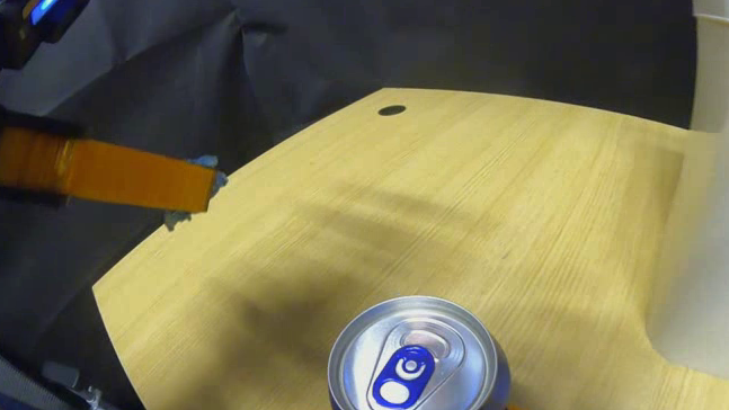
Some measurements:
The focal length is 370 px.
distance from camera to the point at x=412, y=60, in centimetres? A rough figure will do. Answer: 67 centimetres.
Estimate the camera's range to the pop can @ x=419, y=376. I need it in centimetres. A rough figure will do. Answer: 10 centimetres.
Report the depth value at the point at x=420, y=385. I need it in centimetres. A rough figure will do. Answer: 9 centimetres.
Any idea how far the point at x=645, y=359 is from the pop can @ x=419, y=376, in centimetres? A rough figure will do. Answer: 22 centimetres.
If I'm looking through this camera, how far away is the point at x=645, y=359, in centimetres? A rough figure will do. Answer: 18 centimetres.
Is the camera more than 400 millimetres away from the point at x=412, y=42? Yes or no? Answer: Yes.
